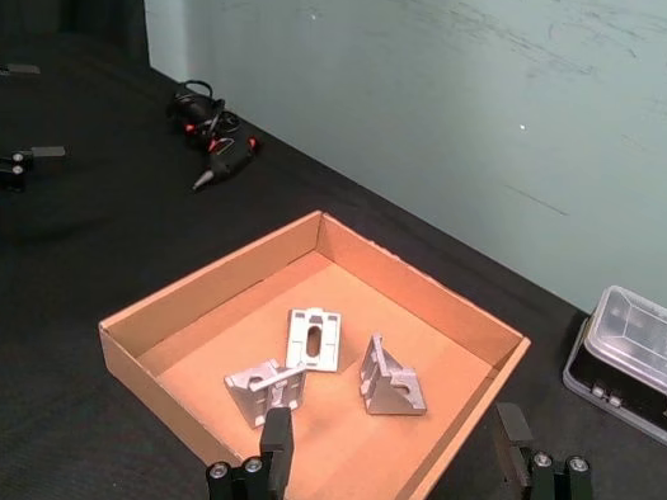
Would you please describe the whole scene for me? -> A shallow cardboard box holding three silvery metal brackets sits on a black cloth surface beside a pale grey-blue wall. A black glue gun with its cord bundled up lies further back, and a plastic case with a clear lid is at the right. Dark gripper fingers reach in from the bottom edge, and other dark mechanical parts are visible at the left edge.
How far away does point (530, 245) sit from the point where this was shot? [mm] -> 753
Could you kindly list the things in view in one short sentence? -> There are three metal brackets, a cardboard box, a glue gun with a cord, a clear-lidded plastic case and some dark gripper fingers.
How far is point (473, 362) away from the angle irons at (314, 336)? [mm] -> 125
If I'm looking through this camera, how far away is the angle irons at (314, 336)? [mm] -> 354
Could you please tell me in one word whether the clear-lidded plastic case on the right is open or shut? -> Shut
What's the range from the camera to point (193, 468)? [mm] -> 279
